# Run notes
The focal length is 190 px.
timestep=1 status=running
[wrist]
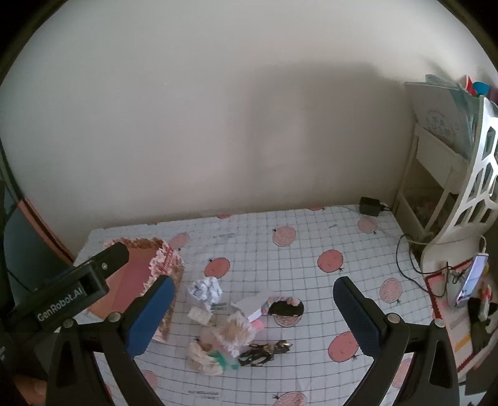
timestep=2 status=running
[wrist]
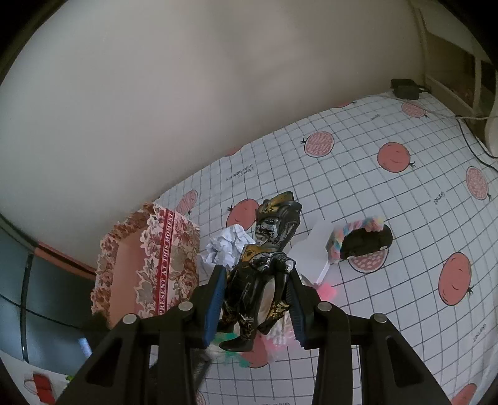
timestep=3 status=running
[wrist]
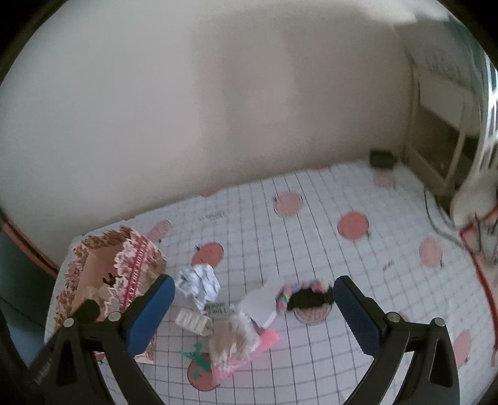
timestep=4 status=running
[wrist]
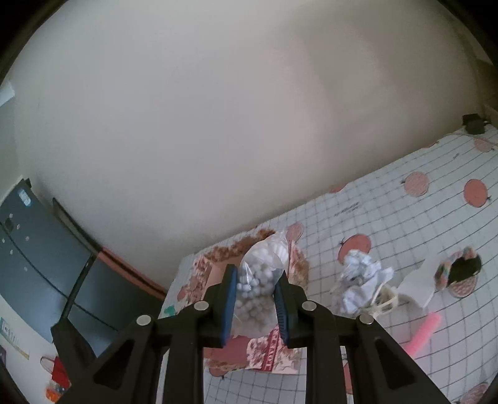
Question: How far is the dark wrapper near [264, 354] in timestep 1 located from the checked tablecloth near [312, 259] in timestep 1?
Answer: 265mm

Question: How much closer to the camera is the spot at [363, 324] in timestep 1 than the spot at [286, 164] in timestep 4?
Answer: 440mm

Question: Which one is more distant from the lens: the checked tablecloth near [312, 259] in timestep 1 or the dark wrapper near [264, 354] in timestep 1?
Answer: the checked tablecloth

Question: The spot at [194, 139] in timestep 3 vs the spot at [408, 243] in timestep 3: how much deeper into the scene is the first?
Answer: 167mm

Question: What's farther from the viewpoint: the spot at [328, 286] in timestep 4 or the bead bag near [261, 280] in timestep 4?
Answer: the spot at [328, 286] in timestep 4

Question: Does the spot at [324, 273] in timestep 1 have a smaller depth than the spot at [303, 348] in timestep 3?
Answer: no

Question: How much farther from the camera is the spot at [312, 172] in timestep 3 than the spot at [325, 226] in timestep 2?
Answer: 217mm

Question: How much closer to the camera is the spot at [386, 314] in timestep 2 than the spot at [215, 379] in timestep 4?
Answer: 134mm

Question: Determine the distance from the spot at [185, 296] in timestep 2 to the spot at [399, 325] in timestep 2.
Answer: 316mm

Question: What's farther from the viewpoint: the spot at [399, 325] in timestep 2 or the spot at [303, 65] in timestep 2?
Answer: the spot at [303, 65] in timestep 2

